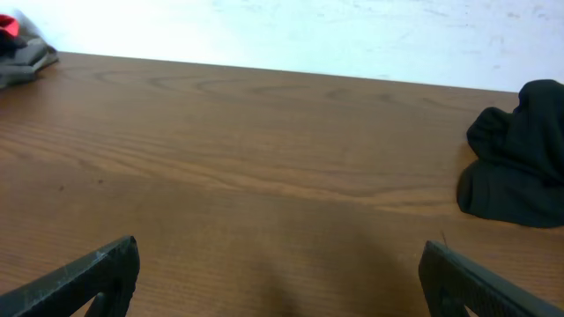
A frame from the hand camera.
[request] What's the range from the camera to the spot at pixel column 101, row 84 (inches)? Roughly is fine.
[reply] Looks like 20in.
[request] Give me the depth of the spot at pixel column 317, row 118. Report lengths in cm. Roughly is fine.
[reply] Maybe 44cm.
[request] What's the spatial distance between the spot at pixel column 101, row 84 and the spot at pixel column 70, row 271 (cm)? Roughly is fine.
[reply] Around 55cm, point to point.
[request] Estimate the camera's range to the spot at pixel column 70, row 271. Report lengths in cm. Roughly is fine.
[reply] Roughly 7cm.
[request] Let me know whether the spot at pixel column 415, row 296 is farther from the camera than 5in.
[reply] yes
